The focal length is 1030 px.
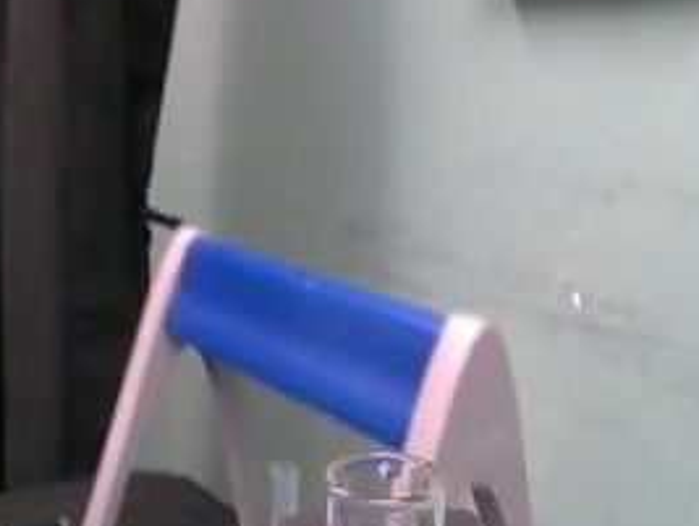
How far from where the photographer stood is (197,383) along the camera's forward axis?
154.6cm

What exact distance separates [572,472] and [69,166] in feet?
1.87

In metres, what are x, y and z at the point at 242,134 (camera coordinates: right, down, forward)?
(-0.148, -0.177, 1.406)

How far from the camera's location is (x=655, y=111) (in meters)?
0.85

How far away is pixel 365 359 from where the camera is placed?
549 mm

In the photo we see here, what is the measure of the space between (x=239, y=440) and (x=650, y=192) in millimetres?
396

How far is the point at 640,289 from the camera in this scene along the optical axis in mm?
881

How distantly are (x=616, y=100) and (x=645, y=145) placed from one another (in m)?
0.05

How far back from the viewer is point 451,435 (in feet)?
1.61

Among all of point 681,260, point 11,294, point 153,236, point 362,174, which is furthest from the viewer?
point 153,236

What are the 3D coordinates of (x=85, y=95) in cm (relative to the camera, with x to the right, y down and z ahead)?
(-27.2, -17.3, 104.2)

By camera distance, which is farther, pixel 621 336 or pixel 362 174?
pixel 362 174

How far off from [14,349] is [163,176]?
23.85 inches

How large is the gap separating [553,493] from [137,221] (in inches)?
24.63

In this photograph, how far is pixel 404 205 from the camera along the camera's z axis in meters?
1.13

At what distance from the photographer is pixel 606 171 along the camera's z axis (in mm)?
902

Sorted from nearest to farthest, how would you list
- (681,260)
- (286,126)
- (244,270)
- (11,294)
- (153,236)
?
(244,270) → (681,260) → (11,294) → (286,126) → (153,236)

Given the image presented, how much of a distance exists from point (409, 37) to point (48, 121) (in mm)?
390

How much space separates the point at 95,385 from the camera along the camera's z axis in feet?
3.56

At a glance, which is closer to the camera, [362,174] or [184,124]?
[362,174]

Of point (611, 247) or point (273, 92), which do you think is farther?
point (273, 92)

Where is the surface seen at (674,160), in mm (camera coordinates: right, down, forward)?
(264, -84, 844)

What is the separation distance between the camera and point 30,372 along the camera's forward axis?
1.05 meters
